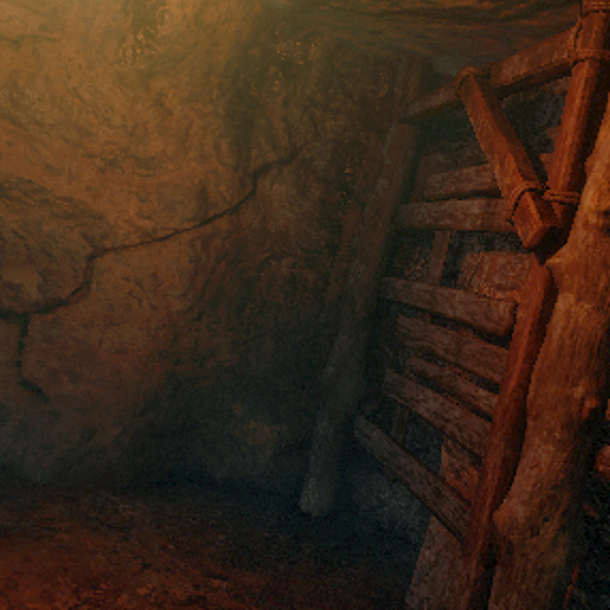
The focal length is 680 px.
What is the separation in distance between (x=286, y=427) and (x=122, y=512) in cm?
197

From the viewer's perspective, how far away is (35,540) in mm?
4708

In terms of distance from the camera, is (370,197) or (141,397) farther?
(370,197)

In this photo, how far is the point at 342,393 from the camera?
669 cm

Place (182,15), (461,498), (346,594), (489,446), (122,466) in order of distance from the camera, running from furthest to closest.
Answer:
(122,466) → (182,15) → (346,594) → (461,498) → (489,446)

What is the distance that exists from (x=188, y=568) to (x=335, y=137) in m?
4.18

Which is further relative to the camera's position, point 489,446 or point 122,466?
point 122,466

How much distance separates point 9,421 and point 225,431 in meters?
1.93

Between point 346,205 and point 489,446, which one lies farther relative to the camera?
point 346,205

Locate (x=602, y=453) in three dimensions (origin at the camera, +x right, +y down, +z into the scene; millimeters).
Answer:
(1481, 725, 3339)

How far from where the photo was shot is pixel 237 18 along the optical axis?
604 centimetres

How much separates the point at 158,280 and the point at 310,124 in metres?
2.15

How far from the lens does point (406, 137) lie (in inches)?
257

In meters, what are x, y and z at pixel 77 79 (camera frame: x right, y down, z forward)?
(-1.91, -1.93, 5.84)

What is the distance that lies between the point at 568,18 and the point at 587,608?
400cm

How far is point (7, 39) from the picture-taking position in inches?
228

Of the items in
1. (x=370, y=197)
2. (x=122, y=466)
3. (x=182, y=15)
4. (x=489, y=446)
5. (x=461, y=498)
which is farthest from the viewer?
(x=370, y=197)

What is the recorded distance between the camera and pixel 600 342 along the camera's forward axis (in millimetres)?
3274

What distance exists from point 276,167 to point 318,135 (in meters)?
0.56

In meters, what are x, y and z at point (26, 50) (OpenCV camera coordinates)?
(-2.33, -2.17, 5.82)

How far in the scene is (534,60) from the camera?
4254mm

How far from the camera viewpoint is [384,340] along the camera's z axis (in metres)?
6.98

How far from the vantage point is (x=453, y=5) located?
5016 mm
